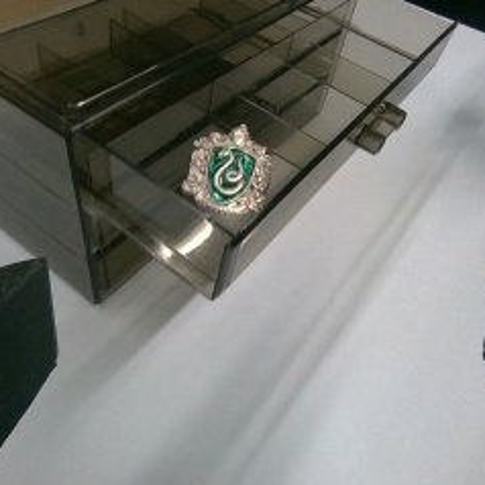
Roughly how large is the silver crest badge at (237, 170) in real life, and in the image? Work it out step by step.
Real size ≈ 3.1 cm
Endpoints: (192, 158), (268, 179)
Apparent size = sqrt((268 - 192)^2 + (179 - 158)^2) = 79 px
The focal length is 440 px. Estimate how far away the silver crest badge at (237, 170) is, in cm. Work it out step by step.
Distance = focal length * real size / apparent size = 440 * 3.1 / 79 = 17.3 cm
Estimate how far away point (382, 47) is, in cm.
27.8
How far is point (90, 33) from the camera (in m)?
0.279
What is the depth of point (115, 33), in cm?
29.2
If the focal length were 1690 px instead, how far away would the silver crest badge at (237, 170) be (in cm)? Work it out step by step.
Distance = focal length * real size / apparent size = 1690 * 3.1 / 79 = 66.3 cm
